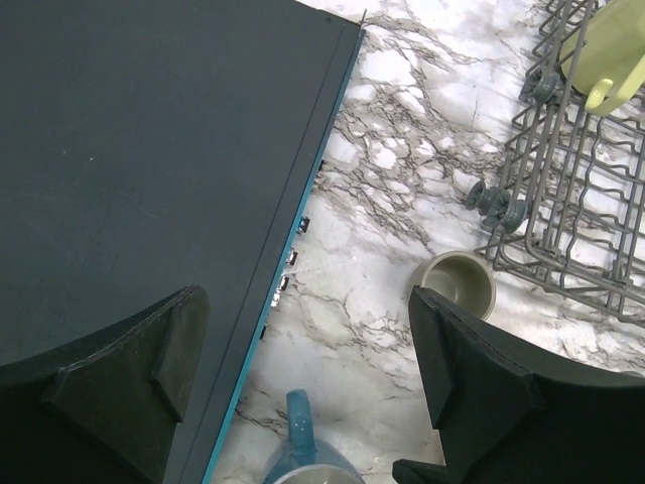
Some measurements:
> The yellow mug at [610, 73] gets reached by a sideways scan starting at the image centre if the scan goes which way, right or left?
right
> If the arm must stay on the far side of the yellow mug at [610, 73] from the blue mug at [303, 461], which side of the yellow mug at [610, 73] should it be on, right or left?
right
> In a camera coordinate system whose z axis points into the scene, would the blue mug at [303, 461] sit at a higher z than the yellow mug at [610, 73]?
no
